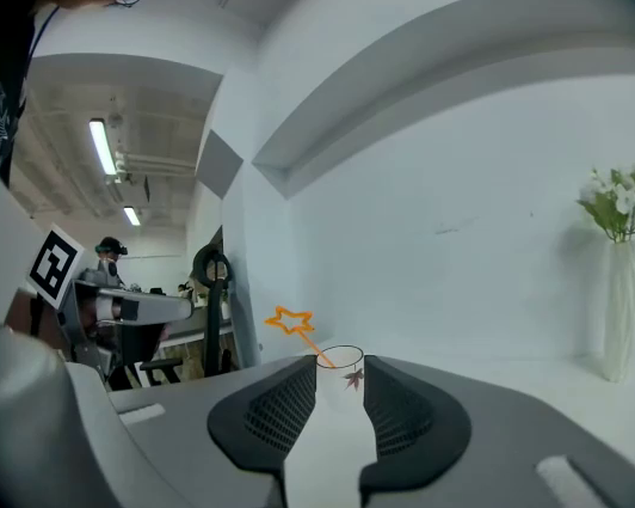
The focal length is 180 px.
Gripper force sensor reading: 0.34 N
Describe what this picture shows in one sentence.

A dark two-fingered gripper points toward a cup with a leaf design holding an orange star-shaped stick, with white flowers in a vase to the right and a person in the room behind on the left.

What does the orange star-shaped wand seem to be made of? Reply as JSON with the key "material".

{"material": "plastic"}

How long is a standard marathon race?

A standard marathon is about 42.2 kilometres long.

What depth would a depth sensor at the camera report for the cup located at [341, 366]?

Approximately 9.4 in.

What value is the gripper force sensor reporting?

0.34 N

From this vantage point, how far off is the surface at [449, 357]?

I'd estimate 11.8 in.

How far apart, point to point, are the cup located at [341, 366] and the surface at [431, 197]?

The distance is about 14.9 in.

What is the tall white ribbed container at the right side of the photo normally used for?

Holding flowers

